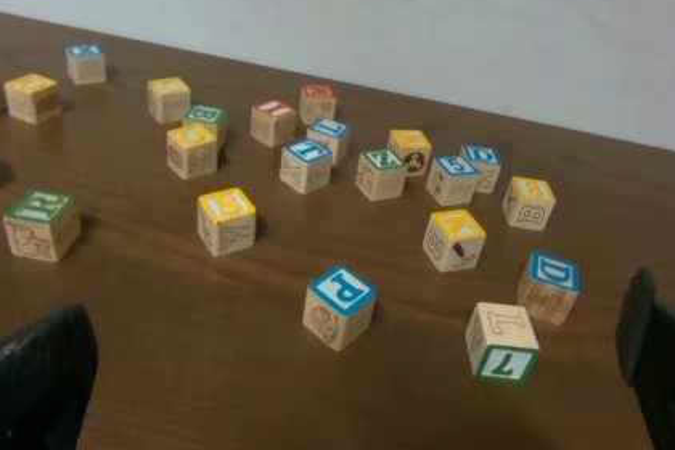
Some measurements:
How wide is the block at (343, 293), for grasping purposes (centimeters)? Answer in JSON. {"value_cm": 4.2}
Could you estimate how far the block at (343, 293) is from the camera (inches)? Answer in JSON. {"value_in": 11.7}
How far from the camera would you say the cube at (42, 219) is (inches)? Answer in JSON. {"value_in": 12.1}
